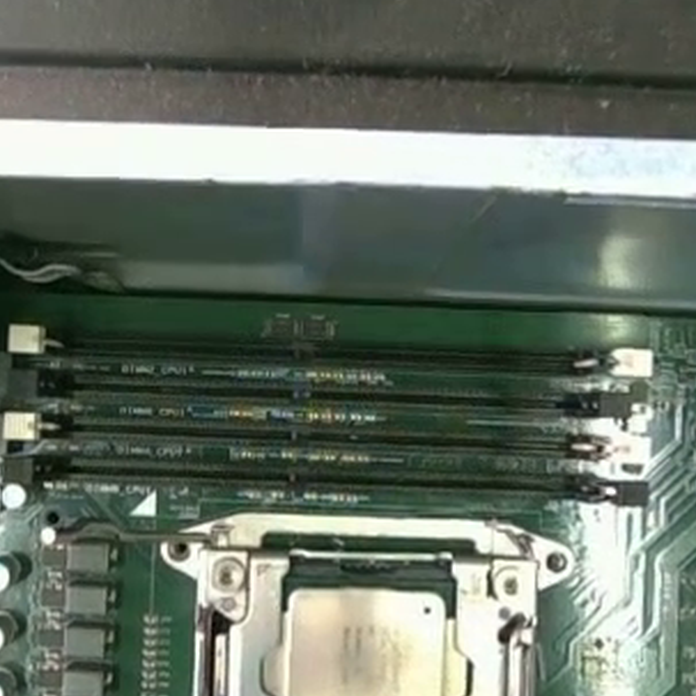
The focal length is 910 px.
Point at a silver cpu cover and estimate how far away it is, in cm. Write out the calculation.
Location: (345, 625)
Opposite edges: (196, 664), (533, 671)
Span in pixels = √((533 - 196)² + (671 - 664)²) = 337 px
Actual span ≈ 8.2 cm
Depth = focal length · actual span / span in pixels = 910 · 8.2 / 337 = 22.1 cm
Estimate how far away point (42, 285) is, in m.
0.227
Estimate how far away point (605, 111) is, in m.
0.081
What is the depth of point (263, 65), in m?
0.080
